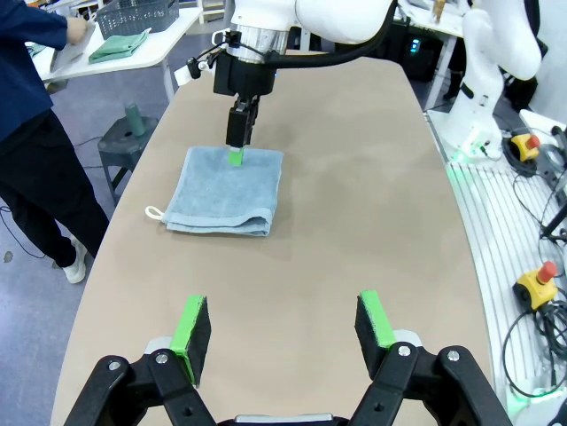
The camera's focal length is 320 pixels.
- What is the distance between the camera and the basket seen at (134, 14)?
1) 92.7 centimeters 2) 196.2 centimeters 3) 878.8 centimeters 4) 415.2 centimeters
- 1
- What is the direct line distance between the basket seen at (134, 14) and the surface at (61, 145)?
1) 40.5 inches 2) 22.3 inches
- 2
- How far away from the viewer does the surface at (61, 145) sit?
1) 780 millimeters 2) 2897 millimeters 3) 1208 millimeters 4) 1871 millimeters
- 1
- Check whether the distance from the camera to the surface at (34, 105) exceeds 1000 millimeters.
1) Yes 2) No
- 2
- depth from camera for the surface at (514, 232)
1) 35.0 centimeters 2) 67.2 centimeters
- 2
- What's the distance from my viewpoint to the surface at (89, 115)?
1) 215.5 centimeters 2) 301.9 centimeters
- 1
